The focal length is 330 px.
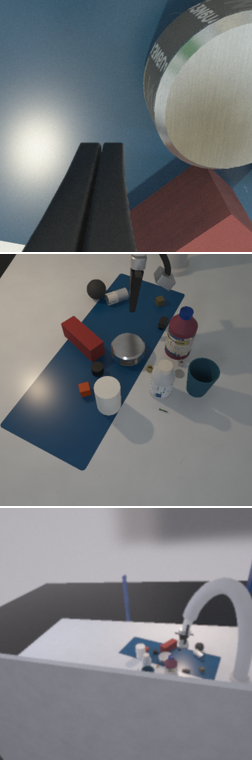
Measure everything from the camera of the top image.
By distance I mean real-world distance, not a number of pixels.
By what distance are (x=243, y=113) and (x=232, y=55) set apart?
0.103ft

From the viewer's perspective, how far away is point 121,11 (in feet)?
0.510

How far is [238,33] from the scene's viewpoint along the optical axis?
13.2cm

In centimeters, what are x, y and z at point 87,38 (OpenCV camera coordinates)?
(-1.9, -4.2, 16.0)

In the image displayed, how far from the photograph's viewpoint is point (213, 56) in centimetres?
13.6

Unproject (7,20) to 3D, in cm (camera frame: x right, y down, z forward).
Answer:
(-5.3, -4.7, 15.1)

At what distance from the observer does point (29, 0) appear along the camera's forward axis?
14.8 cm

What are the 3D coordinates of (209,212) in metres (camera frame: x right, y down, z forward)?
(0.047, 0.049, 0.184)

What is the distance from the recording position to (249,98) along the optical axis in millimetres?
151

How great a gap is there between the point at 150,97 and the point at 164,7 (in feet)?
0.144

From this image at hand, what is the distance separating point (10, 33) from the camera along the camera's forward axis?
15.4 centimetres

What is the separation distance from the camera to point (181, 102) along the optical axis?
0.146 meters

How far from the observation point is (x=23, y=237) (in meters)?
0.229

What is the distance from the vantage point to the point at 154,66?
15.3 cm

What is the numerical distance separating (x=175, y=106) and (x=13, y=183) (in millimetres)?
114
